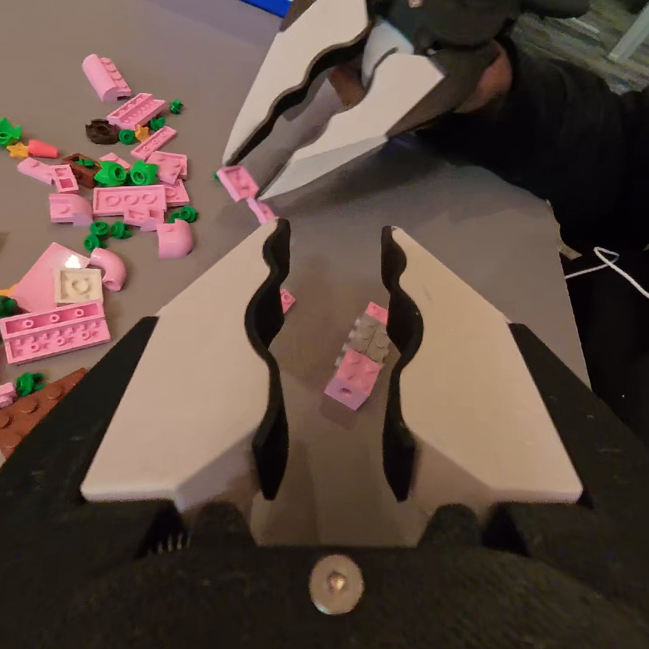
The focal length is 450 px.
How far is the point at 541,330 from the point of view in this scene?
0.866 ft

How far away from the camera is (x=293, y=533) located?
16.9cm

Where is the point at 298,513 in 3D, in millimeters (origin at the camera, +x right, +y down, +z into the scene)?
(-9, 66, 173)

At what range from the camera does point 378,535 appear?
178mm

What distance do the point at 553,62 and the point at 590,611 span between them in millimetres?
384

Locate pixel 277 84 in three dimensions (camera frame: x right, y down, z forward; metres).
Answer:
(-0.021, -0.107, 0.193)

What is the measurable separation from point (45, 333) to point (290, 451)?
0.10 metres

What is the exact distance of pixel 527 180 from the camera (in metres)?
0.35

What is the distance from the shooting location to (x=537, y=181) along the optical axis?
34.9 centimetres

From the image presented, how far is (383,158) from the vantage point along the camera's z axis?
0.31 meters

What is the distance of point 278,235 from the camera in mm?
124

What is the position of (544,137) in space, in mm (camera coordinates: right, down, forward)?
(168, -143, 325)

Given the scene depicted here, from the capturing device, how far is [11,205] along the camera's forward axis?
0.659ft

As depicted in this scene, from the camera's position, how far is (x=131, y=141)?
24.0cm

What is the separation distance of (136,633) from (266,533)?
122 mm
